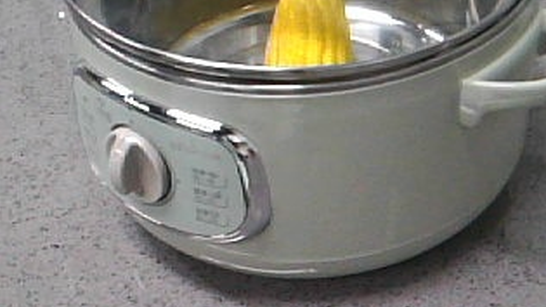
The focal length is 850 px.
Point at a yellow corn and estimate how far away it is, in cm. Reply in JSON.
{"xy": [309, 23], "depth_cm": 46.8}
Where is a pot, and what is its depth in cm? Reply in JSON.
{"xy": [344, 167], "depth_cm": 37.4}
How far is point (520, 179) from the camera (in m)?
0.499
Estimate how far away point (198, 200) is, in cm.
39.2
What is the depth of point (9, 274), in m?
0.470
